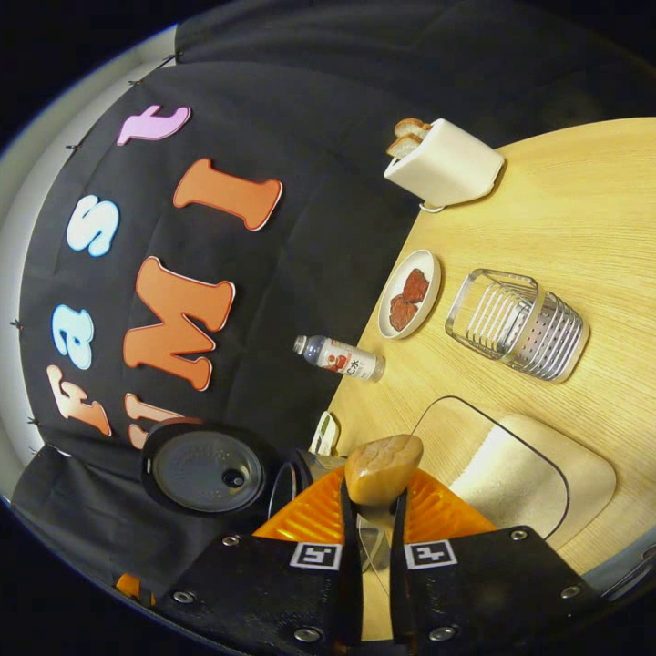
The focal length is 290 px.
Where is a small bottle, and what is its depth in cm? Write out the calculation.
Location: (328, 353)
Edge pixels: (294, 342), (382, 372)
Size in the image = sqrt((382 - 294)^2 + (372 - 342)^2) = 93 px
Actual size ≈ 19.2 cm
Depth = focal length * actual size / size in the image = 290 * 19.2 / 93 = 59.9 cm
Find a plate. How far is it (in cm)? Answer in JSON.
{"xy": [422, 261], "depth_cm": 59.2}
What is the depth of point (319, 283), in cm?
77.7
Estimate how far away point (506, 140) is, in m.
0.608
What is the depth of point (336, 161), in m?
0.668
